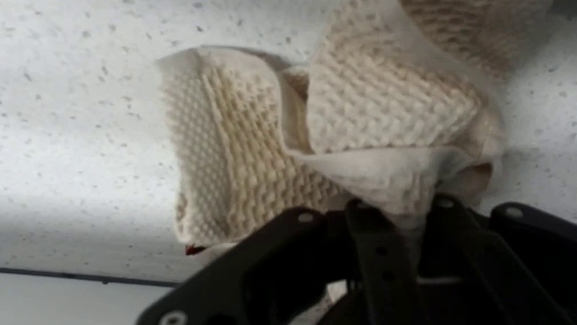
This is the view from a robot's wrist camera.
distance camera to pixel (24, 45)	0.161 metres.
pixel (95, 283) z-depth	0.286 metres.
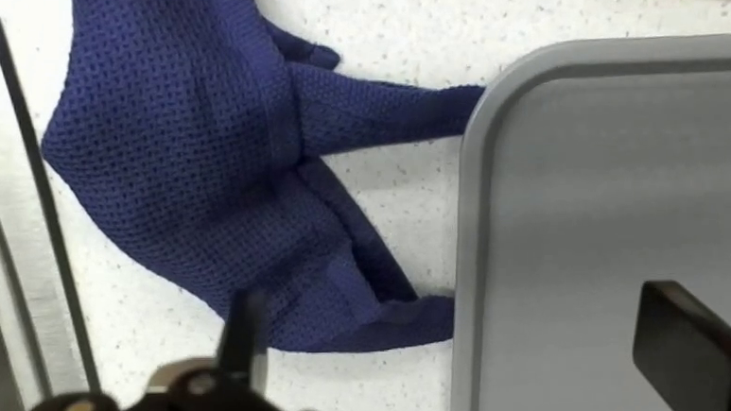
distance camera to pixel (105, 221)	0.314 metres.
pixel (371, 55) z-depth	0.355 metres.
